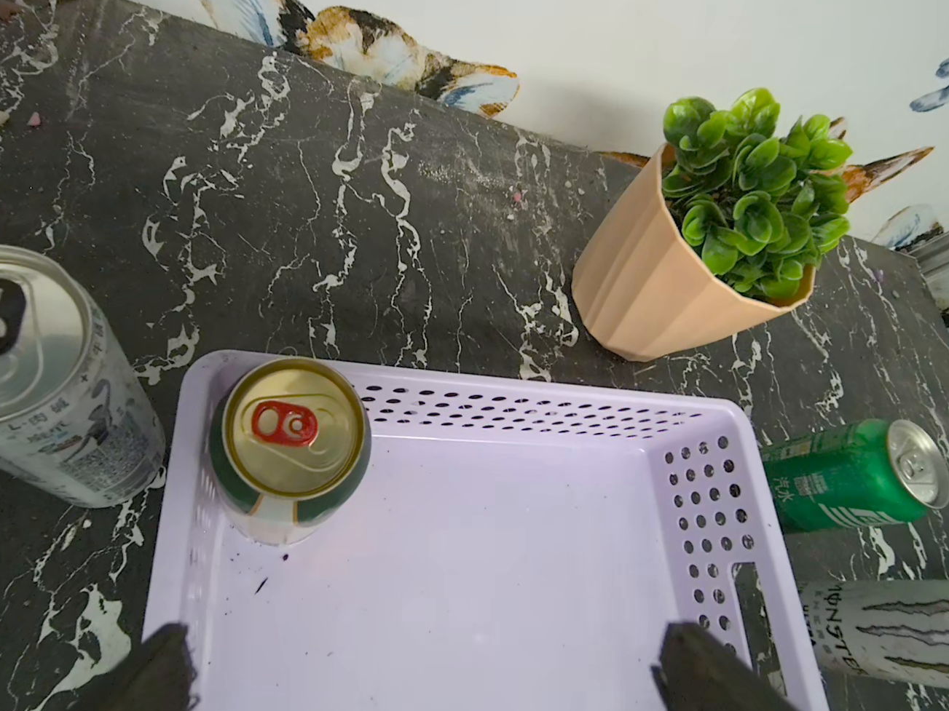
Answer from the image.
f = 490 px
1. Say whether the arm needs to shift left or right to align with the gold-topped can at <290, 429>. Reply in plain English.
Relative to my fingers, the gold-topped can at <290, 429> is on my left.
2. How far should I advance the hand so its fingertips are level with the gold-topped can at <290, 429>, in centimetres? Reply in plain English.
The forward offset of the gold-topped can at <290, 429> from the gripper's fingertips along the gripper's axis is 9.9 cm.
